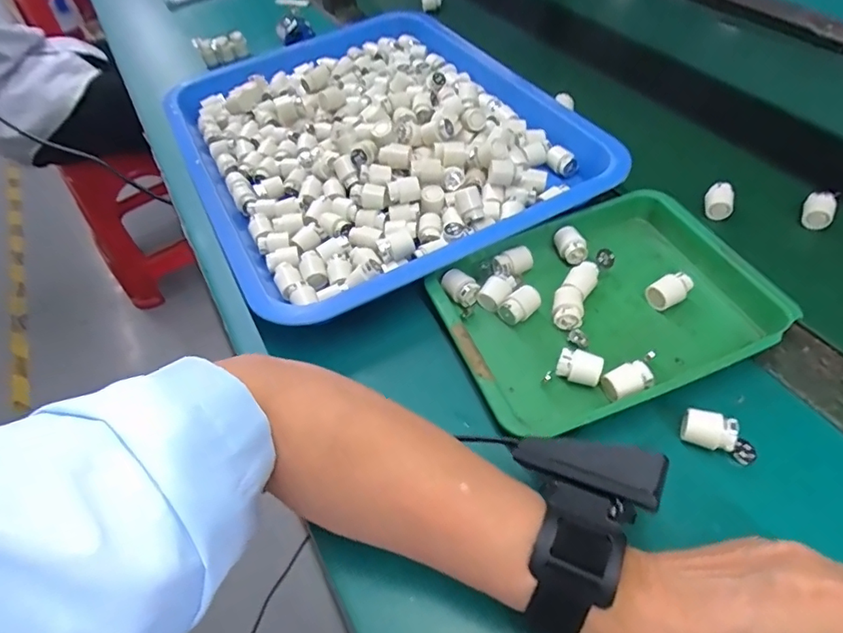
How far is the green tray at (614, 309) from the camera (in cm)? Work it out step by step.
Opposite edges: (480, 393), (764, 276)
True size ≈ 22.2 cm
Size in the image = √((764 − 480)² + (393 − 276)²) = 307 px
Focal length ≈ 520 px
Depth = focal length × true size ÷ size in the image = 520 × 22.2 ÷ 307 = 37.6 cm
